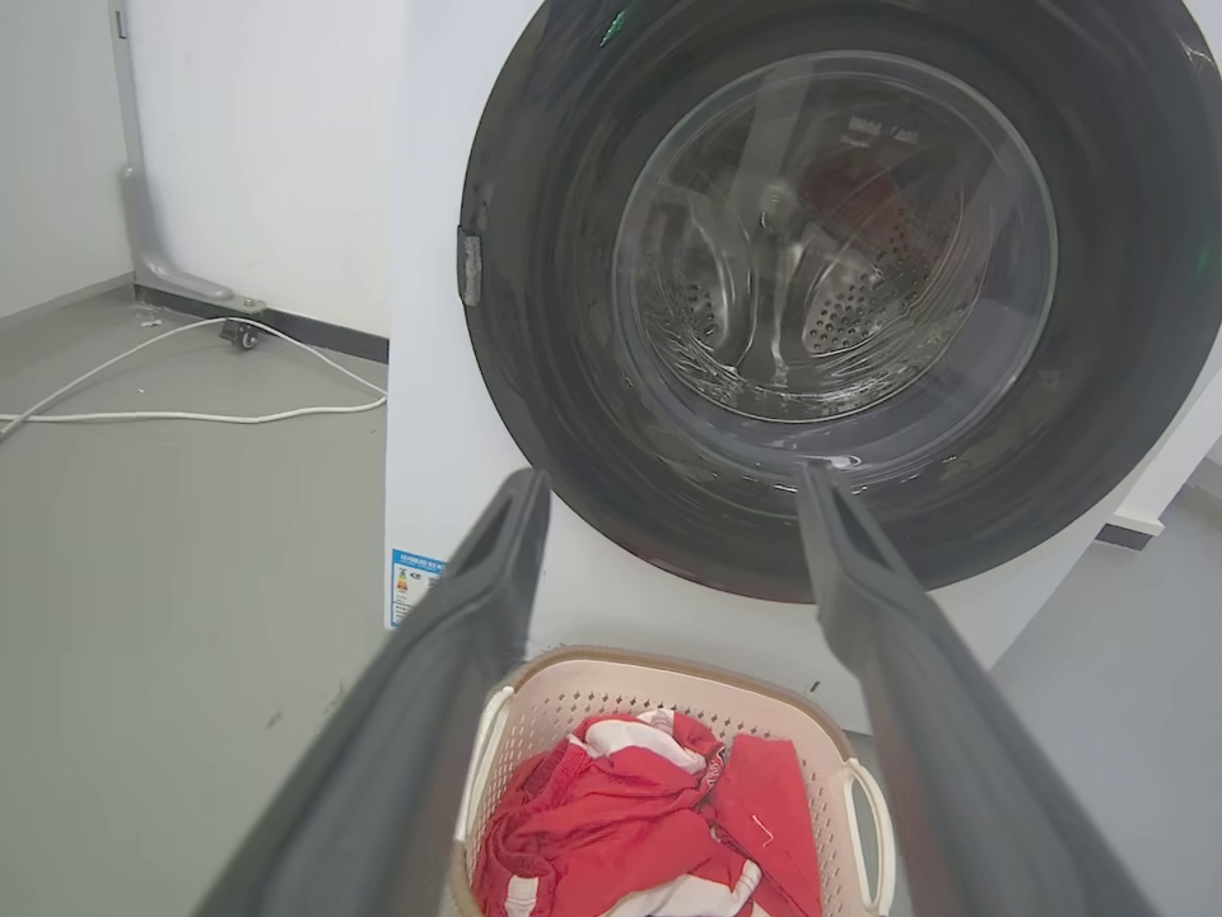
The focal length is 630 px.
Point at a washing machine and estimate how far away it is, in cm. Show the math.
Position in the image: (873, 237)
Edge pixels: (390, 364), (1209, 364)
Size in pixels = 1209 - 390 = 819 px
Actual size ~ 58.1 cm
Distance from the camera = focal length * actual size / size in pixels = 630 * 58.1 / 819 = 44.7 cm
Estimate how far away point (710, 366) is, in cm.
51.4
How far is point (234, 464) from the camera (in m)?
0.839
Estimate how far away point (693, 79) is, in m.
0.374
